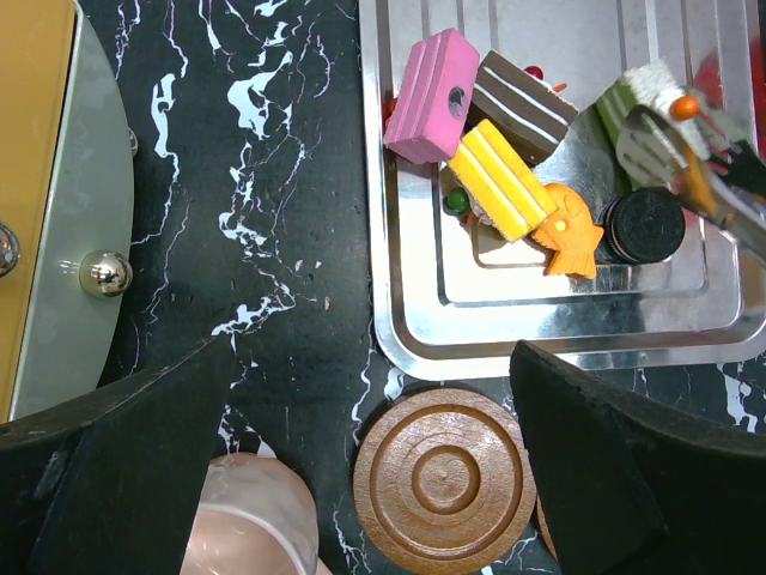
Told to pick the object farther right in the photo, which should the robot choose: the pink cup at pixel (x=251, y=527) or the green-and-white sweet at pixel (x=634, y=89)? The green-and-white sweet
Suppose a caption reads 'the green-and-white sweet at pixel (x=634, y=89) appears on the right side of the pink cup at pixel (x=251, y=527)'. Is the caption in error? No
